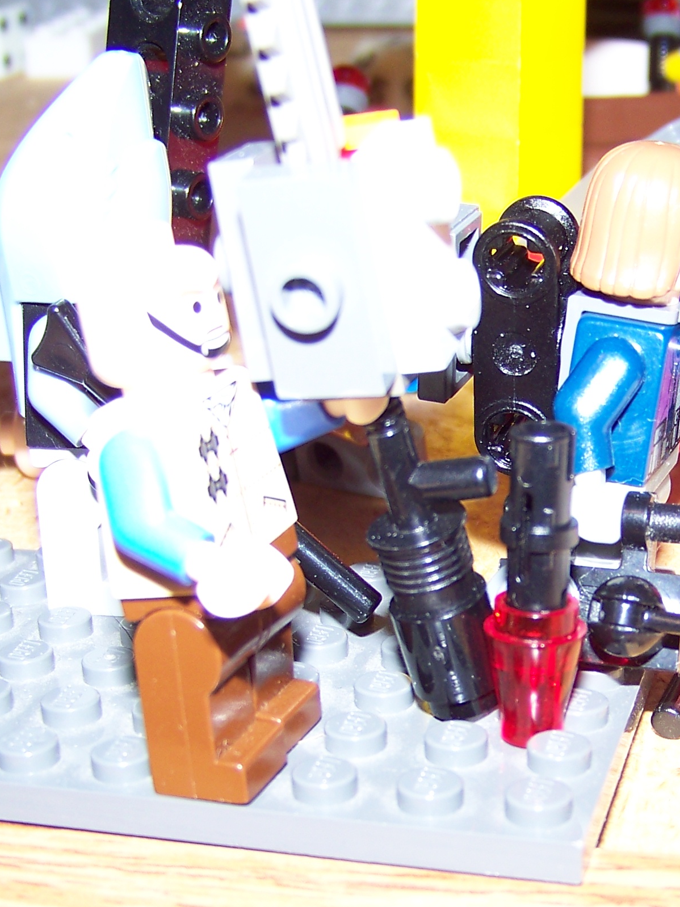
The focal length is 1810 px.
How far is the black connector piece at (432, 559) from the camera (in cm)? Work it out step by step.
Edges: (392, 399), (476, 717)
Physical size ≈ 2.5 cm
Size in the image = √((476 - 392)² + (717 - 399)²) = 329 px
Distance = focal length · physical size / size in the image = 1810 · 2.5 / 329 = 13.8 cm
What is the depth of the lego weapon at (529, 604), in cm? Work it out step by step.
Edges: (523, 422), (539, 733)
Physical size ≈ 2.4 cm
Size in the image = √((539 - 523)² + (733 - 422)²) = 311 px
Distance = focal length · physical size / size in the image = 1810 · 2.4 / 311 = 14.0 cm
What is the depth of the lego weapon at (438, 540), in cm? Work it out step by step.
Edges: (392, 400), (478, 716)
Physical size ≈ 2.5 cm
Size in the image = √((478 - 392)² + (716 - 400)²) = 327 px
Distance = focal length · physical size / size in the image = 1810 · 2.5 / 327 = 13.8 cm
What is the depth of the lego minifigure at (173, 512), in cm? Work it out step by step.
Edges: (140, 240), (247, 801)
Physical size ≈ 4.1 cm
Size in the image = √((247 - 140)² + (801 - 240)²) = 571 px
Distance = focal length · physical size / size in the image = 1810 · 4.1 / 571 = 13.0 cm
